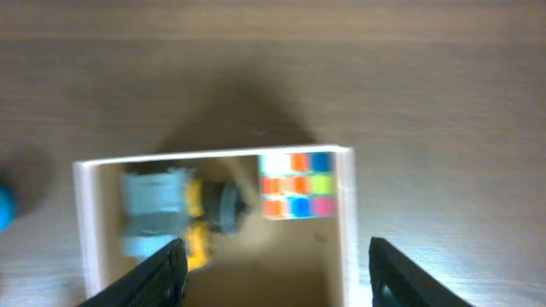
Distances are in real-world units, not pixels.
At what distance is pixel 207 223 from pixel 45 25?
0.275 m

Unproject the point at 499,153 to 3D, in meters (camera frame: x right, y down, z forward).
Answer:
(0.238, 0.001, 0.284)

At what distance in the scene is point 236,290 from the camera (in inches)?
11.79

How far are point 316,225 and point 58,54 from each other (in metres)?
0.331

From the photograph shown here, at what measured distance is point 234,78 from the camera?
289 millimetres

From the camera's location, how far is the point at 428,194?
28.9 cm

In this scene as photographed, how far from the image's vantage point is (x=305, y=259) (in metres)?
0.296

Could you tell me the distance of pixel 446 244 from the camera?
11.43 inches

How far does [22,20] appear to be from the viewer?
294mm

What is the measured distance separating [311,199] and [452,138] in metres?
0.171

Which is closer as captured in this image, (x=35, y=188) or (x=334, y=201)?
(x=334, y=201)

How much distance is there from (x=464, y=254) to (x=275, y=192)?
8.71 inches

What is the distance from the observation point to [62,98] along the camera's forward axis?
11.66 inches

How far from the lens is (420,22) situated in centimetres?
28.1

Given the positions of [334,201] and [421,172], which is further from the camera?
[421,172]

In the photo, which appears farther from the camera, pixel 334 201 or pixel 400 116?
pixel 400 116

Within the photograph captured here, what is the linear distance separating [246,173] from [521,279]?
31.1cm

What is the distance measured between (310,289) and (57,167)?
1.005ft

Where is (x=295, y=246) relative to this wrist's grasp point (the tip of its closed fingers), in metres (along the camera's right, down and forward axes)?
(0.027, 0.065, 0.200)

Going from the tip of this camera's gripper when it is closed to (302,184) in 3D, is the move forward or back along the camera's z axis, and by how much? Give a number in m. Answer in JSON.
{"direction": "forward", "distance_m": 0.139}

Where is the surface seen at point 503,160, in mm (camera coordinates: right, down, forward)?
(242, 9, 285)

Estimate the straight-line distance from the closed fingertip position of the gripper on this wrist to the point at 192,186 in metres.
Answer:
0.171

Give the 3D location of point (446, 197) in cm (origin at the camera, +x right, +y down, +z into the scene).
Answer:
(18.5, 4.7, 28.8)

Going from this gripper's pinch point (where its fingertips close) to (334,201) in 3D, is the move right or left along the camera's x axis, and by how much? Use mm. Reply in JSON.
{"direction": "right", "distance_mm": 54}

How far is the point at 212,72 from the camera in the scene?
289mm
